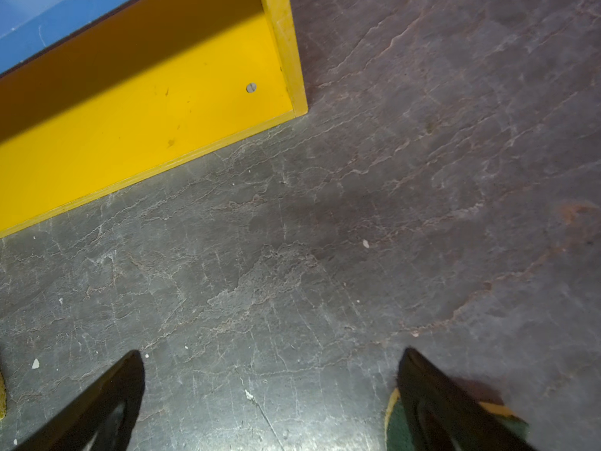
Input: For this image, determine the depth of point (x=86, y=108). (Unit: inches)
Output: I'd estimate 9.9 in.
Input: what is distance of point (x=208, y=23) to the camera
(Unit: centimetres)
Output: Estimated at 25.0 cm.
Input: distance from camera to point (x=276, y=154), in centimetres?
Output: Somewhere near 23.0 cm.
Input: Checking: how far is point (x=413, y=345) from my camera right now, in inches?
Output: Approximately 7.5 in.
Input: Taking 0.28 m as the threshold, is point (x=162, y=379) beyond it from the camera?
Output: Nope.
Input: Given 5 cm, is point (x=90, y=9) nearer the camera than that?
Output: Nope.
